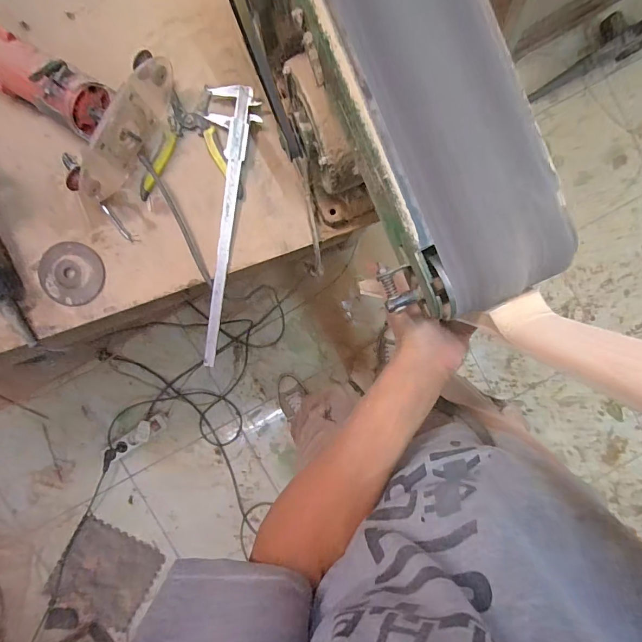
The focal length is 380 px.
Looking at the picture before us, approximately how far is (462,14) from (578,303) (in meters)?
1.290

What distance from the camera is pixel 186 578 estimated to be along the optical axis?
0.959 feet

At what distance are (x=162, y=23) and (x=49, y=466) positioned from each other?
131.3 cm

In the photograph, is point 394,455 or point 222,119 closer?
point 394,455

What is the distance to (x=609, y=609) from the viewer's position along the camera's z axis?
20.2 cm

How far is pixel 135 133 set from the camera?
1.639 feet

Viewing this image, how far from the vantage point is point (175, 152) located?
539 millimetres

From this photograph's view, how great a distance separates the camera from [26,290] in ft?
1.764

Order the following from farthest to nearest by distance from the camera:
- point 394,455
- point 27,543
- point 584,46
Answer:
point 27,543, point 584,46, point 394,455

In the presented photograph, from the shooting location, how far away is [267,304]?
125.0cm

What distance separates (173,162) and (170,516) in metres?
1.224

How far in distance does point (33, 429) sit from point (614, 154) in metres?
2.096

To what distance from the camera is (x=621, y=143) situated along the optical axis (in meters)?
1.252

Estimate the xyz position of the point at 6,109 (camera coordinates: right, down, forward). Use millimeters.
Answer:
(-423, -285, 516)

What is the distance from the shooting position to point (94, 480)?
130.2 centimetres

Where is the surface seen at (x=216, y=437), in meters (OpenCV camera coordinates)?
(-0.350, 0.389, 1.277)

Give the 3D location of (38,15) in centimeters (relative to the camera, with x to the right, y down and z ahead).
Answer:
(-38.3, -41.3, 51.9)

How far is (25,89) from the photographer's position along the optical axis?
1.543ft

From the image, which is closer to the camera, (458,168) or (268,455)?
(458,168)

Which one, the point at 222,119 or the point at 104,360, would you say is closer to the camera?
the point at 222,119

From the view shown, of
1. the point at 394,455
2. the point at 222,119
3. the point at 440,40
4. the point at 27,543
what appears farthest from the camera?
the point at 27,543

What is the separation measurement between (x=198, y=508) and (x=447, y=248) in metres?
1.355

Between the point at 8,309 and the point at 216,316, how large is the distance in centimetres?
27.2
